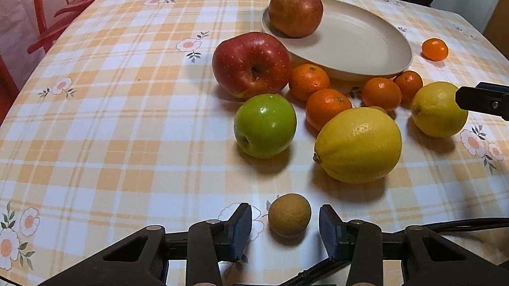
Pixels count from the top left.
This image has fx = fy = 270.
> If the lone tangerine at column 434, row 50 and the green apple at column 265, row 126 traded places in a tray, with the green apple at column 265, row 126 moving to where the lone tangerine at column 434, row 50 is, which way in the image would the green apple at column 265, row 126 move, left or right?
Right.
> If the camera were focused on the small brown fruit at column 290, row 215, would switching to the lone tangerine at column 434, row 50 mean focusing farther away?
Yes.
> After exchanging the positions of the red apple at column 252, row 64 and the lone tangerine at column 434, row 50, would the camera see the lone tangerine at column 434, row 50 as the nearer of the two?
Yes.
> In a left-right flipped copy of this picture, which side would the lone tangerine at column 434, row 50 be on relative to the green apple at column 265, row 126, right or left?
Left.
> If your eyes travel up the frame, which of the small brown fruit at column 290, row 215 or the red apple at column 252, row 64 is the final one they meet?
The red apple.
